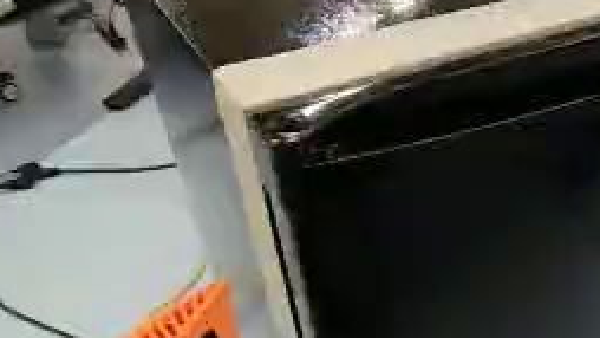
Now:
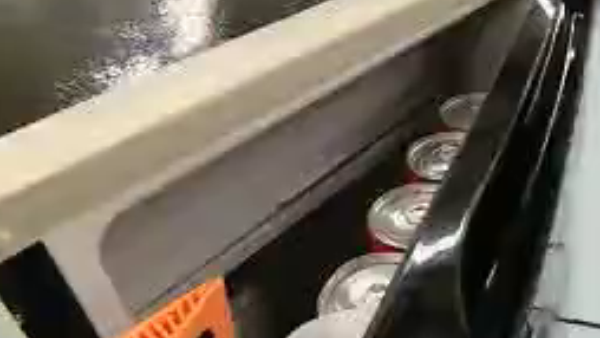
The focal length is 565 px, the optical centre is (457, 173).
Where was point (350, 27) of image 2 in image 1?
[566, 19]
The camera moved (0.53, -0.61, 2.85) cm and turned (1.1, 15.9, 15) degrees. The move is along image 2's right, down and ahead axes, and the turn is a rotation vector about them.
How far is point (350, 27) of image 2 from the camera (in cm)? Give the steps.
Same point in image 1: (566, 19)
Lens distortion: small
With the camera's turn undone = (566, 19) rotated by (-1.1, -15.9, -15) degrees = (368, 29)
Disparity in x = 368 − 350 = 18 px
Pixels from centre = 368 − 457 = -89 px
Depth = (focal length × move right − pixels from centre × move ahead) ÷ disparity = (565 × 0.53 − (-89) × 2.85) ÷ 18 = (299.45 − (-253.65)) ÷ 18 = 553.1 ÷ 18 = 30.7 cm
